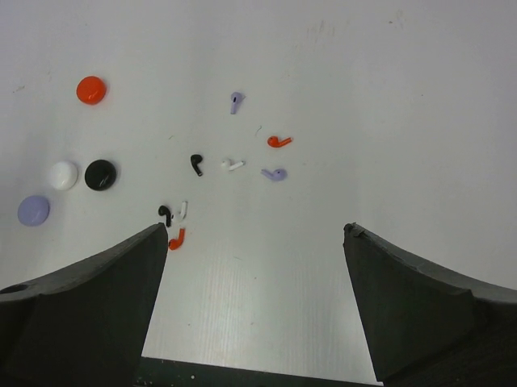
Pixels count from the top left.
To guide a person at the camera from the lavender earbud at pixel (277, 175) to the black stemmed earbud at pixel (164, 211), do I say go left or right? left
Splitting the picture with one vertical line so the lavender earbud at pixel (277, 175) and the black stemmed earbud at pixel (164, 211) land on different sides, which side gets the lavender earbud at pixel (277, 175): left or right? right
